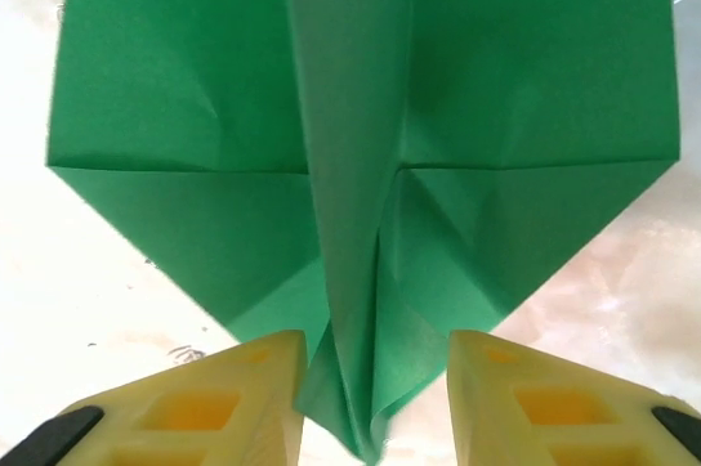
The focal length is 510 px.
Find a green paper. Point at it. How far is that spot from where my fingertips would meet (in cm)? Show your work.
Where the fingertips would meet: at (378, 353), depth ≈ 9.3 cm
Green paper: at (365, 83), depth ≈ 8.5 cm
Forward = object depth − fingertip depth = 8.5 − 9.3 = -0.8 cm
Right of the fingertips ≈ -0.2 cm
Down from the fingertips ≈ -4.9 cm
Total distance = √(forward² + right² + down²) = √((-0.8)² + (-0.2)² + (-4.9)²) = 5.0 cm
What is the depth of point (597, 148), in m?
0.097
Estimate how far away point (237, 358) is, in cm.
7.8
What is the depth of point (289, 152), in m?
0.104
